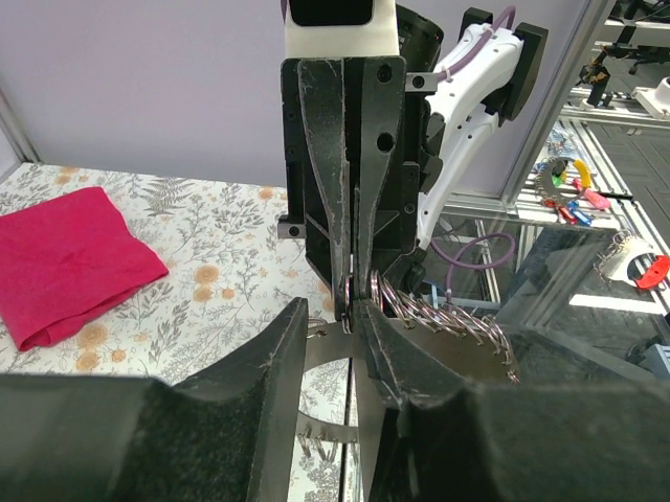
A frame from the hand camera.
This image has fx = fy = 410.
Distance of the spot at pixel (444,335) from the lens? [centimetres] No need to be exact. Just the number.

16

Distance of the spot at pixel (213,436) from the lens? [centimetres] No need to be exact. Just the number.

5

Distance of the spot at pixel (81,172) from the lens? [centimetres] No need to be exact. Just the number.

82

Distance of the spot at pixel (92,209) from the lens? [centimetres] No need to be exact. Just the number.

73

